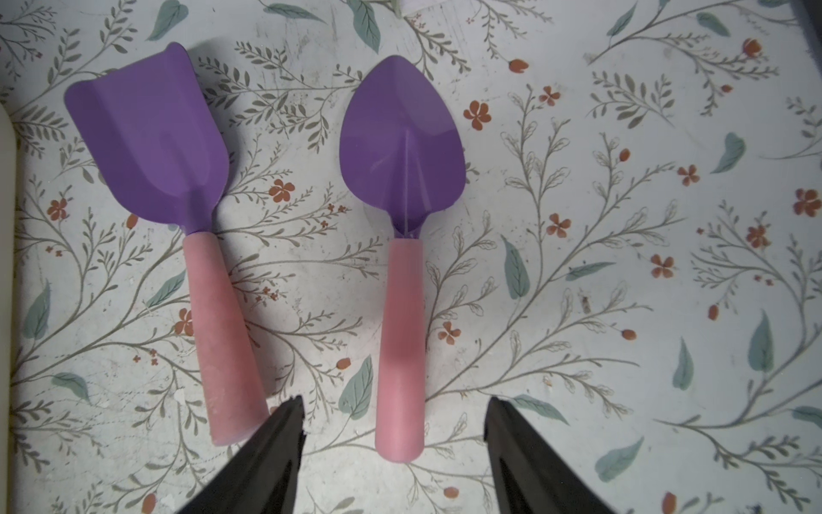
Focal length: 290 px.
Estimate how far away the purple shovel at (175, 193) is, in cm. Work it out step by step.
Actual span ~ 18.9 cm
Opposite edges: (121, 68), (264, 396)
Apparent span = sqrt((264 - 121)**2 + (396 - 68)**2) = 358 px
Depth = focal length * actual span / apparent span = 290 * 18.9 / 358 = 15.3 cm
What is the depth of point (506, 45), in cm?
18.3
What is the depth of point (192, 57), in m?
0.186
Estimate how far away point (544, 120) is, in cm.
17.8
